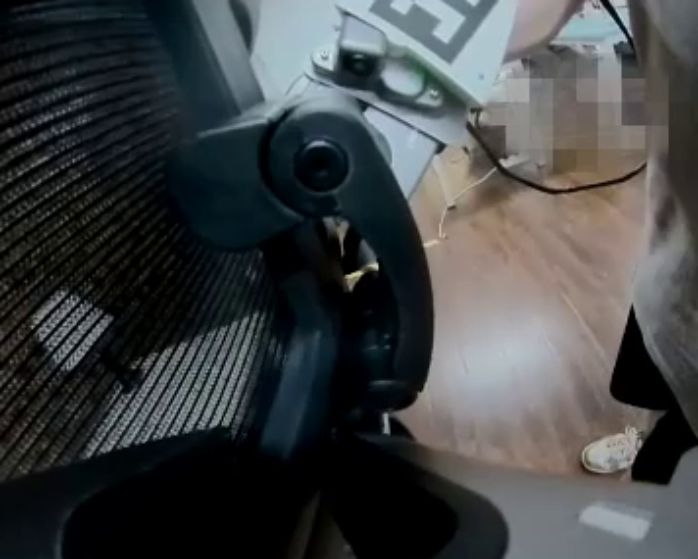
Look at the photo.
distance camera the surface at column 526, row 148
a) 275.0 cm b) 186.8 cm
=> b
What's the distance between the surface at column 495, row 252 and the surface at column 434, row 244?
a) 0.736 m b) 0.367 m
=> b
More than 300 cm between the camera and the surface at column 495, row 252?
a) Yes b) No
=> b
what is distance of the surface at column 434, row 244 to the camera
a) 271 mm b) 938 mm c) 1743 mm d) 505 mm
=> c
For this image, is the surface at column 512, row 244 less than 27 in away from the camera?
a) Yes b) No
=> b
